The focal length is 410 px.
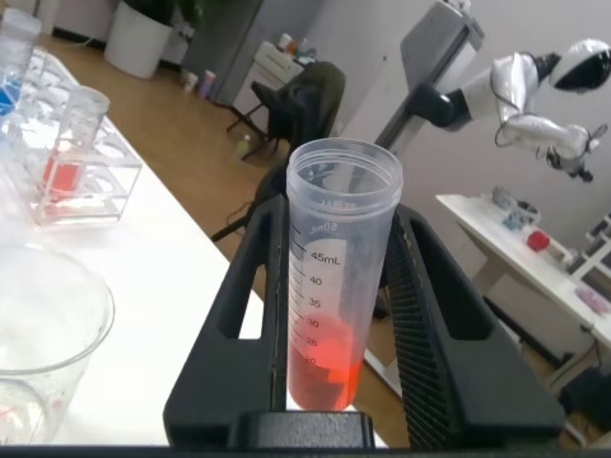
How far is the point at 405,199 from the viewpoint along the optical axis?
10.361 feet

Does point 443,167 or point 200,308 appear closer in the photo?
point 200,308

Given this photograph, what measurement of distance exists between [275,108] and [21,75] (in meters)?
2.344

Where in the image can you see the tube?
[334,293]

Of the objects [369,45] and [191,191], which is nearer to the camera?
[191,191]

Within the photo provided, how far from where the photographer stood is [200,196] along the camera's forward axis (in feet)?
6.707

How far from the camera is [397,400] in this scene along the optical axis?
1582mm

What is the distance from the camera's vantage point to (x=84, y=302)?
22.4 centimetres

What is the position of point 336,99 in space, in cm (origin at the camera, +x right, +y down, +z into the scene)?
(20.2, -83.1, 266.6)

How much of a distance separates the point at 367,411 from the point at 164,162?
153.1 centimetres

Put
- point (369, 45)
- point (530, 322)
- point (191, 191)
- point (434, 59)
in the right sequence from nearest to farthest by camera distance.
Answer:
point (434, 59), point (191, 191), point (530, 322), point (369, 45)

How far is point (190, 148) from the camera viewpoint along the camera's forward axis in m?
2.437

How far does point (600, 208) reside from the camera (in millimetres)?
2412

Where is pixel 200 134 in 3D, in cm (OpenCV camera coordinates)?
(-68.4, -61.9, 270.2)

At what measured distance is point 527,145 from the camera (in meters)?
1.394

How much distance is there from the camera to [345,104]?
3.487m

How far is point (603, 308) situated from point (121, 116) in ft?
7.867

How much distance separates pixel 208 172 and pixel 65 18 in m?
1.544
